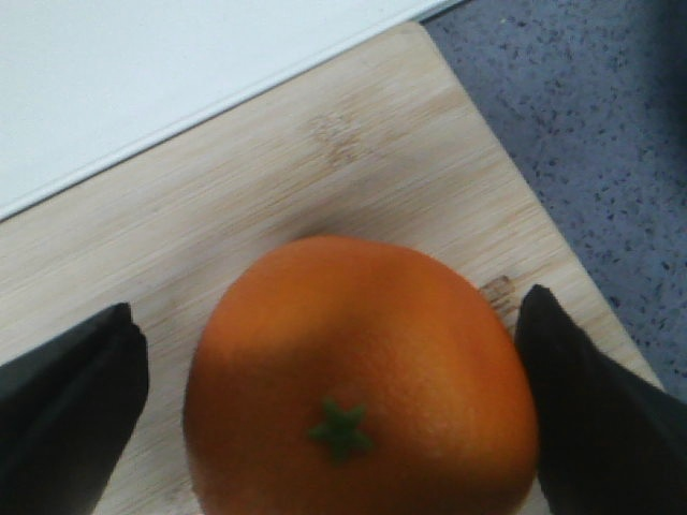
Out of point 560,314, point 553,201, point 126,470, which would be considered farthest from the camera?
point 553,201

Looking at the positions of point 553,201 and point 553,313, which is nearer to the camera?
point 553,313

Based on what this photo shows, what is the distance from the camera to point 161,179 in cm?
16.6

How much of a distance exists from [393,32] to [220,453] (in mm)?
145

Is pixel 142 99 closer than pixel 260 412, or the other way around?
pixel 260 412

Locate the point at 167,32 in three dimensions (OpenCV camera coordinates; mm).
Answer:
(-63, -72, 190)

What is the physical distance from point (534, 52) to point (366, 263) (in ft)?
0.426

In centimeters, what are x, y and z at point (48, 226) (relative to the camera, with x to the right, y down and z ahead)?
(-9.0, -0.2, 16.2)

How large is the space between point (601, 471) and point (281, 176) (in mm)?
119

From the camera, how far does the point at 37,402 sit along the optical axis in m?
0.070

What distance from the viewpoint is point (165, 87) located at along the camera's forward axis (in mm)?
184

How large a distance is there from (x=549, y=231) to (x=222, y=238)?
0.099m

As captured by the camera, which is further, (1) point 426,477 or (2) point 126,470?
(2) point 126,470

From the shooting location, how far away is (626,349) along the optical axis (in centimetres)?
15.1

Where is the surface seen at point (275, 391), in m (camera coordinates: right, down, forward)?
(-0.010, 0.022, 0.074)

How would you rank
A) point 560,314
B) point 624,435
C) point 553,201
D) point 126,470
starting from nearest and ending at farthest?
point 624,435 < point 560,314 < point 126,470 < point 553,201

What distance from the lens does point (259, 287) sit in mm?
85

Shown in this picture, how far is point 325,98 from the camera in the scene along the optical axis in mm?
172

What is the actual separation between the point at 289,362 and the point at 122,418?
1.39 inches

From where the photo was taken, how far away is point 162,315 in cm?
15.6

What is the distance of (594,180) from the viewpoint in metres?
0.170

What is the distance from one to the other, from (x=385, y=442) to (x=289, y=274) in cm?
2.9

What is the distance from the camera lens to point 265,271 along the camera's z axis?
0.088 meters
